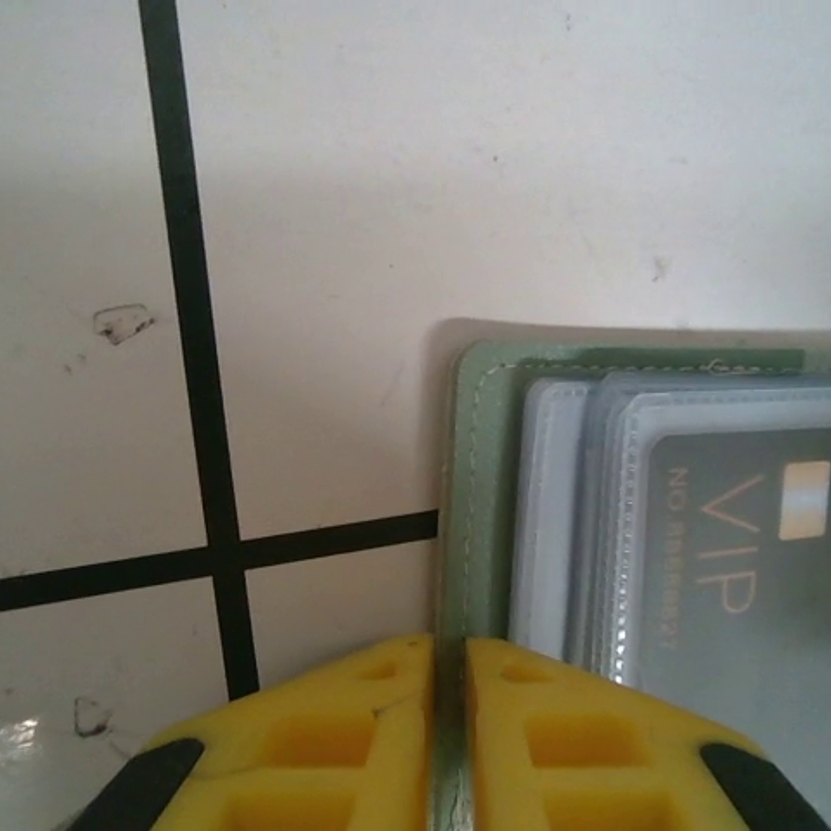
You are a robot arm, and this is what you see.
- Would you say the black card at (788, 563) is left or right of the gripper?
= right
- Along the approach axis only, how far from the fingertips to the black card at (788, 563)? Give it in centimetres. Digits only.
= 1.9
